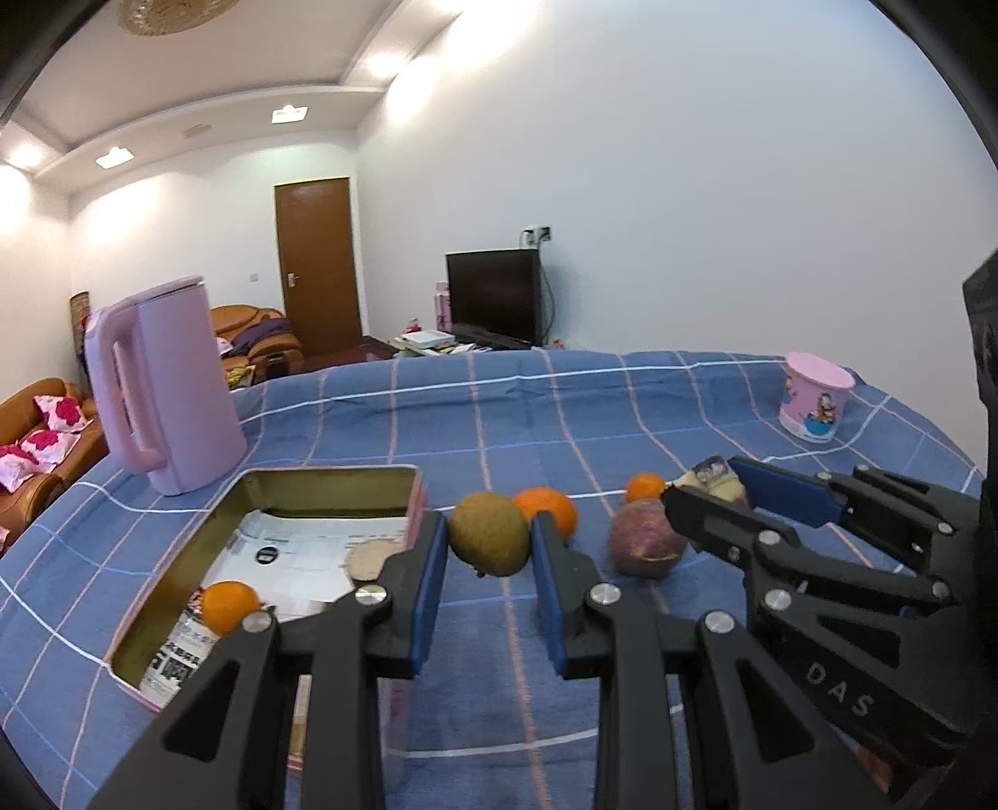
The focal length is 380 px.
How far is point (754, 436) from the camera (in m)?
0.356
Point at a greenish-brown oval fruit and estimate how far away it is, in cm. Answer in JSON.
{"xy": [486, 527], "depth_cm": 11.2}
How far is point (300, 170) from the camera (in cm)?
311.2
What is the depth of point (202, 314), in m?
0.301
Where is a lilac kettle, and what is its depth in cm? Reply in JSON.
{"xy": [161, 392], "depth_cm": 26.6}
